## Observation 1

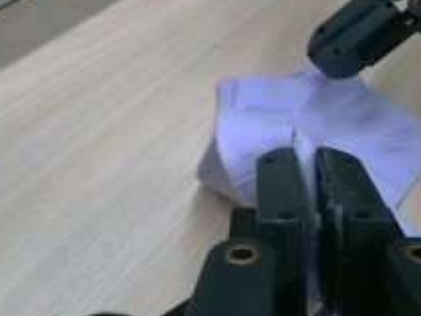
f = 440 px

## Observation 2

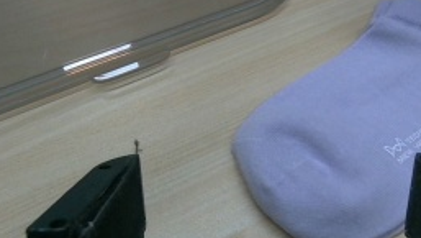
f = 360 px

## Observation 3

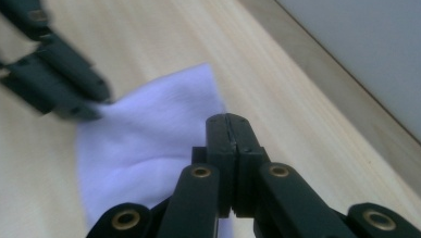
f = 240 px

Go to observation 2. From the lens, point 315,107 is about 0.16 metres away.
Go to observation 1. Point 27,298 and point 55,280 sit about 0.01 metres from each other.
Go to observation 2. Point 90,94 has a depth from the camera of 0.18 metres.
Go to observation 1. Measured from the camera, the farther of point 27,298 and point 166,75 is point 166,75.
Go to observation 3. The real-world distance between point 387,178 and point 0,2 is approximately 0.22 metres.
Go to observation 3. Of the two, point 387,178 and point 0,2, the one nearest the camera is point 0,2.
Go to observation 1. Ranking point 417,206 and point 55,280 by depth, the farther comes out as point 417,206.
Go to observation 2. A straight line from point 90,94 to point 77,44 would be 0.04 metres long.
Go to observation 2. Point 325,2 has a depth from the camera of 0.23 metres.
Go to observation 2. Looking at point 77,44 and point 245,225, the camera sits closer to point 245,225.
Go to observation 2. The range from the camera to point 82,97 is 0.18 metres.
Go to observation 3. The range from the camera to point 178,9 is 0.20 metres.
